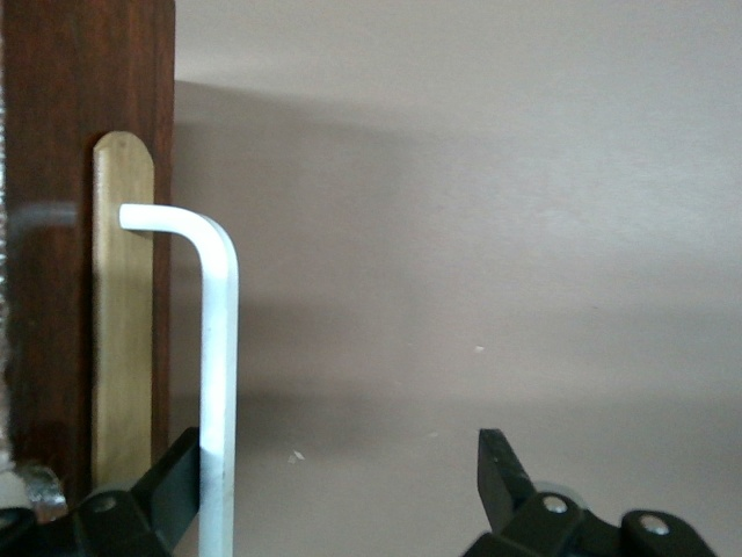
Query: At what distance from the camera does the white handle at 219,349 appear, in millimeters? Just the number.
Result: 127
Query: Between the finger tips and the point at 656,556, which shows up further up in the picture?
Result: the finger tips
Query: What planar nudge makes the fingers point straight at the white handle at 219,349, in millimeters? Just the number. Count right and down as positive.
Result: -33, -47
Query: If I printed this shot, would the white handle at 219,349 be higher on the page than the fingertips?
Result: yes
